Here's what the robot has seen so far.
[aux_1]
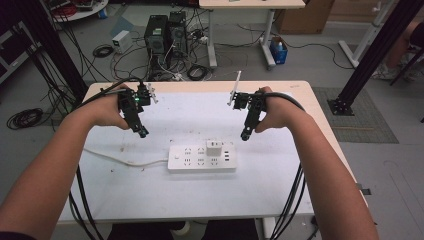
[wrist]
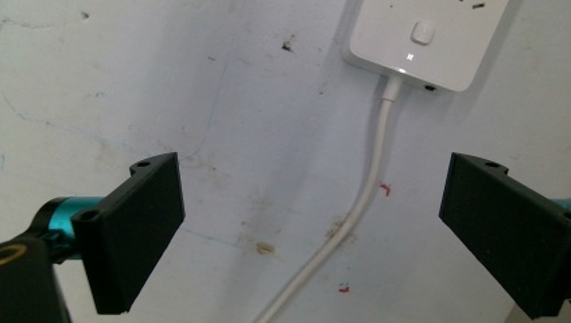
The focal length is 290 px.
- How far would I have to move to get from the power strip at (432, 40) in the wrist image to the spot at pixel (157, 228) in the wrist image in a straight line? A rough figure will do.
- 8 inches.
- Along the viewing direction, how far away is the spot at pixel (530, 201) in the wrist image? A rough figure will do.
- 3 inches.
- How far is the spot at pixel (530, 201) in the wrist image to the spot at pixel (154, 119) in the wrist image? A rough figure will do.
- 9 inches.
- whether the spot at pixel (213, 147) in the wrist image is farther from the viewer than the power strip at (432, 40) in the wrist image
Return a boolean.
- True
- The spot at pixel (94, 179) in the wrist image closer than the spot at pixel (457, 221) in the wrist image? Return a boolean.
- False
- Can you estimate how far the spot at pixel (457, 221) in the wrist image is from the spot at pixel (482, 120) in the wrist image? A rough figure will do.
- 7 inches.
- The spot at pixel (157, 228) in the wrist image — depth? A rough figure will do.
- 3 inches.
